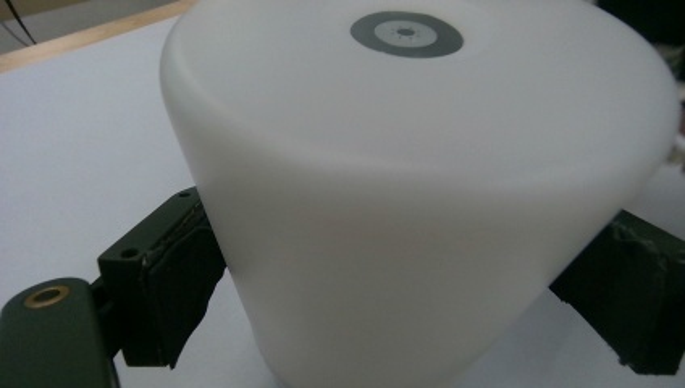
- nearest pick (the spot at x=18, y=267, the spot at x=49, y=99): the spot at x=18, y=267
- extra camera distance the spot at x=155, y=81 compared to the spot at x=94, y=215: 3.4 inches
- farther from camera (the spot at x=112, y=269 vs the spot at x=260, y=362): the spot at x=260, y=362
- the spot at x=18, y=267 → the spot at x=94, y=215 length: 1.4 inches
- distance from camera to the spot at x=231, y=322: 5.7 inches
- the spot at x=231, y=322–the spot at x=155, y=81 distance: 8.3 inches
